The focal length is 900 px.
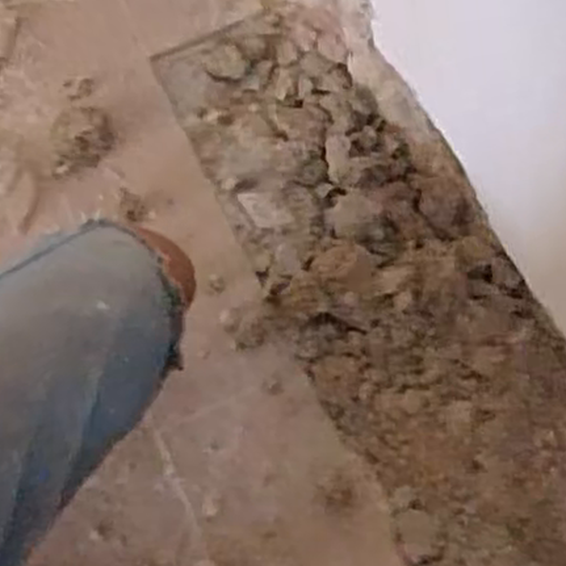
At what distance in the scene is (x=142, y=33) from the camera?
98.1cm

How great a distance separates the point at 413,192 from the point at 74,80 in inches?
15.14

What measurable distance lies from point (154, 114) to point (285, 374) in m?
0.322

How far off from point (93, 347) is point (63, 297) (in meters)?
0.045

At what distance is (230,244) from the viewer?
89.1 centimetres

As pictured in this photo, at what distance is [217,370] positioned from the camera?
838 mm

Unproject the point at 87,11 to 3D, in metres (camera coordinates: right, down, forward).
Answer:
(-0.223, -0.310, 0.993)

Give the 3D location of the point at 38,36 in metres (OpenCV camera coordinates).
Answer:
(-0.274, -0.276, 0.976)

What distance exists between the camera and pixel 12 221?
35.25 inches

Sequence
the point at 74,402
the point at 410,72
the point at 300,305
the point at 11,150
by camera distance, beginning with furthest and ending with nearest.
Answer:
1. the point at 11,150
2. the point at 300,305
3. the point at 410,72
4. the point at 74,402

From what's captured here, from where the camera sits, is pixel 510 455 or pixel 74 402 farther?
pixel 510 455

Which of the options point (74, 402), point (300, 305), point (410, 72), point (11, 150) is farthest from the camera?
point (11, 150)

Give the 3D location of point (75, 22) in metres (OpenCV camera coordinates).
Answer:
(-0.235, -0.293, 0.984)

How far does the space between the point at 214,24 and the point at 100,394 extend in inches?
20.82

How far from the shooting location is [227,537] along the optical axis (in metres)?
0.791

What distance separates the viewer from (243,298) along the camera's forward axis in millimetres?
861

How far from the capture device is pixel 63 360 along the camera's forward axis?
0.617m

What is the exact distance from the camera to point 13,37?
3.201 feet

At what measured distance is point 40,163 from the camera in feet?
2.979

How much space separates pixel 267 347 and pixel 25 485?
30.7 cm

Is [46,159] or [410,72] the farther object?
[46,159]
